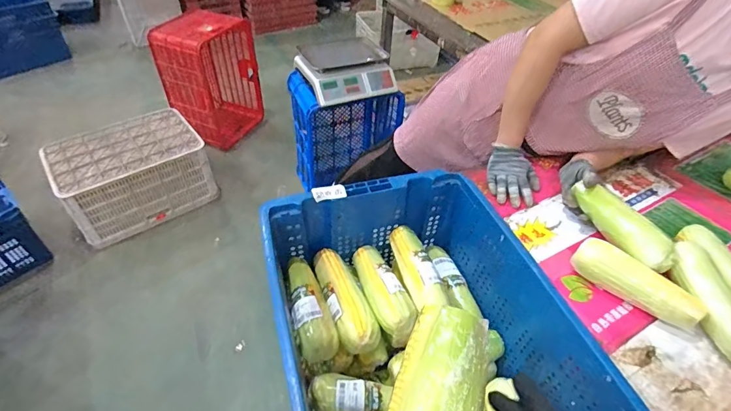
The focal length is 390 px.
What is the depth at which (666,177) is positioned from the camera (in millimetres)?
893

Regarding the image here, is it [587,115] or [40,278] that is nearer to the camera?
[587,115]

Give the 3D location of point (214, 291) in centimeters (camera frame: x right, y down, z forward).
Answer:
(-69.6, 39.8, 179.8)

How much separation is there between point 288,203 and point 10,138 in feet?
7.77

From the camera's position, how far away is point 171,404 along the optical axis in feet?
4.44

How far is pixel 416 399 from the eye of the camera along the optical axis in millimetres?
215

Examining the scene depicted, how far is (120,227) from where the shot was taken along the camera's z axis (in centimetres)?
177.1

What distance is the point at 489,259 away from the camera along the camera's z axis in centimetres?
71.7

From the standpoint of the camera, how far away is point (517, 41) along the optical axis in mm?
873

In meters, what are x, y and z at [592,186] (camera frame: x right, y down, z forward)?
(0.422, -0.036, 0.725)

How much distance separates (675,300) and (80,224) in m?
1.97

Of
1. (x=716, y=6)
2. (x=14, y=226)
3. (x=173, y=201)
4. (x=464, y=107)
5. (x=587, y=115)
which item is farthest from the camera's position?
(x=173, y=201)

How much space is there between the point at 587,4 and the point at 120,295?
6.364 ft

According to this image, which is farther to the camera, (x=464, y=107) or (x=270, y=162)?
(x=270, y=162)

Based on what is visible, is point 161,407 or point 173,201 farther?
point 173,201

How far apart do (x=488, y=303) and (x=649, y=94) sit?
49.8 centimetres

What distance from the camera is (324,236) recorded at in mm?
766

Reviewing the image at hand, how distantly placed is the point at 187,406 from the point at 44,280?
86.8cm

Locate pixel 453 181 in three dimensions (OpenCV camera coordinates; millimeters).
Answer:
(170, -46, 753)

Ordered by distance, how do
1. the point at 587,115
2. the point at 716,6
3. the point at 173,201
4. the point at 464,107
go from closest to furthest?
the point at 716,6, the point at 587,115, the point at 464,107, the point at 173,201

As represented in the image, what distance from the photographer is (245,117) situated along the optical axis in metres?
2.42

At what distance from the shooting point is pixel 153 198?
1793 millimetres

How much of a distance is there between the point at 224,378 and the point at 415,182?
113.3cm
